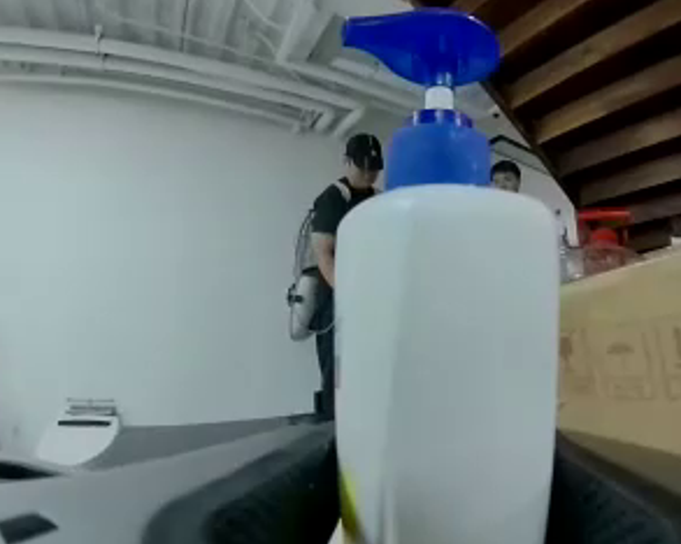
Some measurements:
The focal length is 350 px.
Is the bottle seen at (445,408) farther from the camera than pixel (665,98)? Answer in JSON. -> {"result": false}
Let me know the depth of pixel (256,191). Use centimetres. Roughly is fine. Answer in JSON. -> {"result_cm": 259}
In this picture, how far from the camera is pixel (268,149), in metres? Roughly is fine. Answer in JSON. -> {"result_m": 2.66}
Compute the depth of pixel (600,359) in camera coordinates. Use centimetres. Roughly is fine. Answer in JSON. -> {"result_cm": 25}
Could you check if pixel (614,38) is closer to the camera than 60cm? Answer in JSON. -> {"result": false}
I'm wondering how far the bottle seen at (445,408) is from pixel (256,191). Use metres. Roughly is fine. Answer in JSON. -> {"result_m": 2.68}
